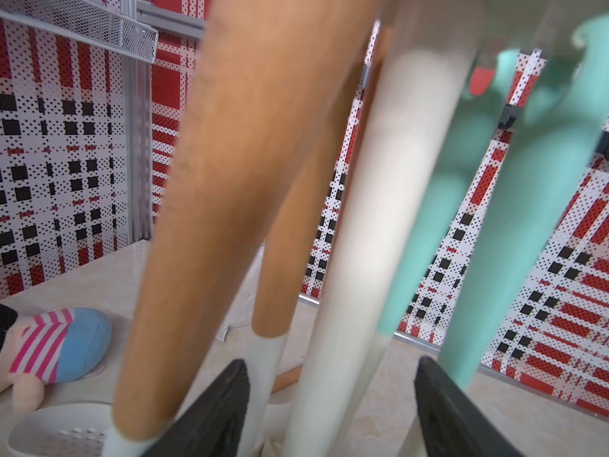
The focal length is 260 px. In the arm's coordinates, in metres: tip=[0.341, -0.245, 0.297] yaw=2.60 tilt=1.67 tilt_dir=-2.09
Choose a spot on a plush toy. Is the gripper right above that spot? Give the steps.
Plush toy: pixel (28, 353)
Going straight down, the gripper lands: below the image
Gap right in the image ≈ -0.287 m
Gap up in the image ≈ 0.153 m
Image right, in the arm's axes = (cos(yaw), sin(yaw)) = (cos(2.60), sin(2.60)) = (-0.857, 0.516)
Image up, in the arm's axes = (-sin(yaw), cos(yaw)) = (-0.516, -0.857)
Move = gap right × image right + gap up × image up = -0.287 × (-0.857, 0.516) + 0.153 × (-0.516, -0.857) = (0.167, -0.279) m
New position = tip + move = (0.341, -0.245) + (0.167, -0.279) = (0.508, -0.524) m
Length of the move = √(0.167² + (-0.279)²) = 0.325 m
Lined up (within 0.02 m)? 0.325 ≥ 0.02, so no
